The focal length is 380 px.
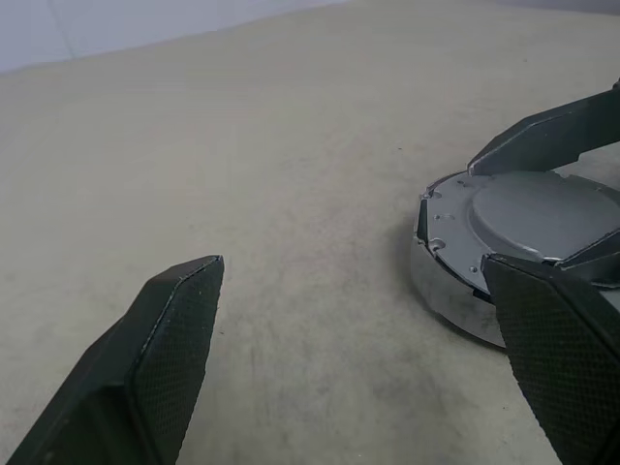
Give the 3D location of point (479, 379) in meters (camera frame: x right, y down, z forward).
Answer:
(0.061, 0.052, 0.136)

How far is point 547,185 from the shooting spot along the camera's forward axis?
0.164 meters

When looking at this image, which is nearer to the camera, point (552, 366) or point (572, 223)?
point (552, 366)

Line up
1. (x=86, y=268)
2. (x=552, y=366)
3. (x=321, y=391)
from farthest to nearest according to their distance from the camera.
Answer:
(x=86, y=268), (x=321, y=391), (x=552, y=366)

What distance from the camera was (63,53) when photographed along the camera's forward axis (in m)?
0.555

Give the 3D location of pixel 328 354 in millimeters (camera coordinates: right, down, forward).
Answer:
(7, 46, 149)

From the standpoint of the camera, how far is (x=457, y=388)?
134mm

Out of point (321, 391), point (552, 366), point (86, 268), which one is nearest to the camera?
point (552, 366)

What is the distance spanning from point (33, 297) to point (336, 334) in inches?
5.61

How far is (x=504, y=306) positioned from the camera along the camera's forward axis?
0.091 metres

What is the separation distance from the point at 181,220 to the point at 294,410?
13.1 centimetres

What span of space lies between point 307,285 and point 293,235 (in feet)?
0.117

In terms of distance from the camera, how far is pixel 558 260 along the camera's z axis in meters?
0.130

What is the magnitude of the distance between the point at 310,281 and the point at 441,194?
7.2 cm

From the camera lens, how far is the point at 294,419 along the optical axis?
13.0 cm

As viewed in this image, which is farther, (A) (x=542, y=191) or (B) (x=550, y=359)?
(A) (x=542, y=191)

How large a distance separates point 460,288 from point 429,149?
151 millimetres

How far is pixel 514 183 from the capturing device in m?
0.167

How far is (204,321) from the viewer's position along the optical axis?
87mm

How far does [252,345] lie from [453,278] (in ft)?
0.267

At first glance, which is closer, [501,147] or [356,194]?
[501,147]

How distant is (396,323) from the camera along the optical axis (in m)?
0.158

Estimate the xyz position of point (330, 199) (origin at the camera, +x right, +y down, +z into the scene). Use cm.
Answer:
(1.2, -2.2, 22.6)
